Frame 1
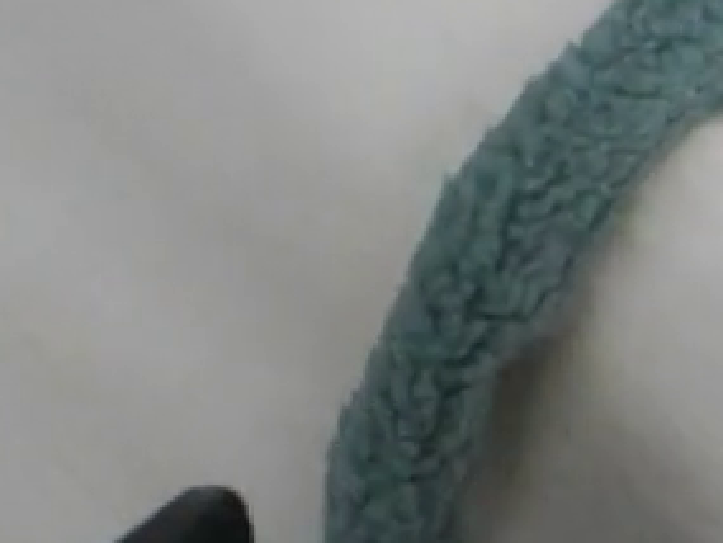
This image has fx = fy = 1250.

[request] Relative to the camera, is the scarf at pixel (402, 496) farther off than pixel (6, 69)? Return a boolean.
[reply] False
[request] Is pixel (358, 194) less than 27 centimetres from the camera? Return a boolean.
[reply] True
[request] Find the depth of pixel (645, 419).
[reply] 17.4 centimetres.
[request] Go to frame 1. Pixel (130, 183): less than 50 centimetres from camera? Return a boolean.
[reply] True
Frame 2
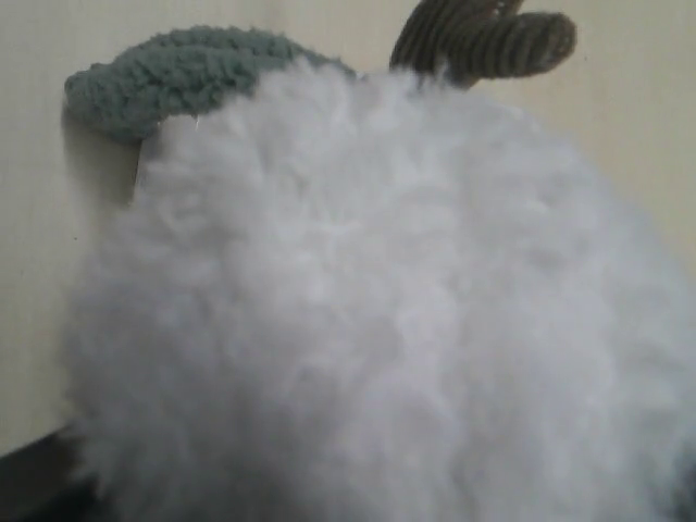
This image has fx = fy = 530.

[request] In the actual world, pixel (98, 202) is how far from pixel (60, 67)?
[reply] Somewhere around 5.7 centimetres.
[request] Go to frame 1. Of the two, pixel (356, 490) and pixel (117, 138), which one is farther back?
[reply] My answer is pixel (117, 138).
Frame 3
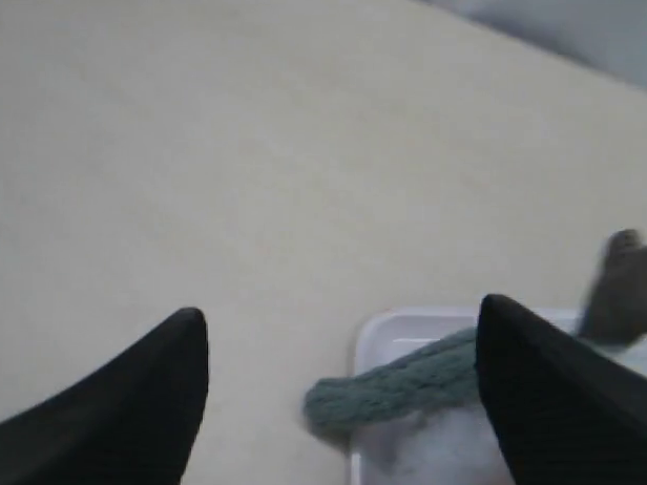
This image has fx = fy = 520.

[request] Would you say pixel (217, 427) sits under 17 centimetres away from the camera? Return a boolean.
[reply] False
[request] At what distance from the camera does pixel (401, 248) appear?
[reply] It's 36.4 centimetres away.
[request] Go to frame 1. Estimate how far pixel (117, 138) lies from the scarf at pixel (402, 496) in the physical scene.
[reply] ~7.0 centimetres
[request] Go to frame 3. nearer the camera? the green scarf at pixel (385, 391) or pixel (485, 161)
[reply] The green scarf at pixel (385, 391) is nearer.
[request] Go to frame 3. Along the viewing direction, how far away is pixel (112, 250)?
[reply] About 35.7 centimetres.
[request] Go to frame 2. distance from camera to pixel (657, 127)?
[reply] Roughly 40.1 centimetres.
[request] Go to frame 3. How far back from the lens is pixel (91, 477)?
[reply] It's about 6.9 centimetres away.
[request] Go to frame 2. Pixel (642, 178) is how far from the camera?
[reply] 38.5 centimetres, roughly.
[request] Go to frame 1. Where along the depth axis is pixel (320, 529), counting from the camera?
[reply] Approximately 18.5 centimetres.
